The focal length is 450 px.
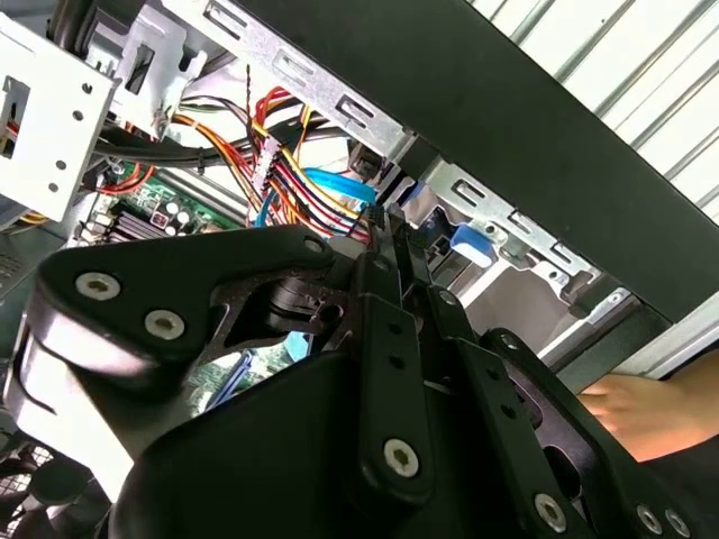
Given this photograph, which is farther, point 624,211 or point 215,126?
point 215,126

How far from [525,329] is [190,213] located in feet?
0.80

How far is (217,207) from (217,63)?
0.10m

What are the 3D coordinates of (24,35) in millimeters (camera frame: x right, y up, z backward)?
(-101, 71, -134)

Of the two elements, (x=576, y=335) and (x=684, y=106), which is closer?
(x=576, y=335)

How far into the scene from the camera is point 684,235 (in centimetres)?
15.9

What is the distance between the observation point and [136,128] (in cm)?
27.9

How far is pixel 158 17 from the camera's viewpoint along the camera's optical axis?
223 mm

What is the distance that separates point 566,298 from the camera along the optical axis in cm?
18.6

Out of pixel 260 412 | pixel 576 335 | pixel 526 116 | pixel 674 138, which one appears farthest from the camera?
pixel 674 138

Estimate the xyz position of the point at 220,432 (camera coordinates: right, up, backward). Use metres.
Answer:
(-0.019, -0.023, -0.063)

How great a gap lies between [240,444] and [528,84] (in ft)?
0.41

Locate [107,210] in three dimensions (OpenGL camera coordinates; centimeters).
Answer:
(-18.0, 4.1, -31.8)

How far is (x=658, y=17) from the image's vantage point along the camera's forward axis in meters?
0.28

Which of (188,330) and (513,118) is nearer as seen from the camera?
(188,330)

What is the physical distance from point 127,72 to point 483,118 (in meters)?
0.20

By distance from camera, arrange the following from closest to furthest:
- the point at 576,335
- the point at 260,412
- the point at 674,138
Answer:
the point at 260,412 → the point at 576,335 → the point at 674,138

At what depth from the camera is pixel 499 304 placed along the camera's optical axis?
277mm

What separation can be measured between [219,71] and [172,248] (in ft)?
0.79

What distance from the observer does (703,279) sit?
0.552 feet

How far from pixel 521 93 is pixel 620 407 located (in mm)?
395

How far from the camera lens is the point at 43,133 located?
5.87 inches

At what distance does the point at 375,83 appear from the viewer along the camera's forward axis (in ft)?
0.44
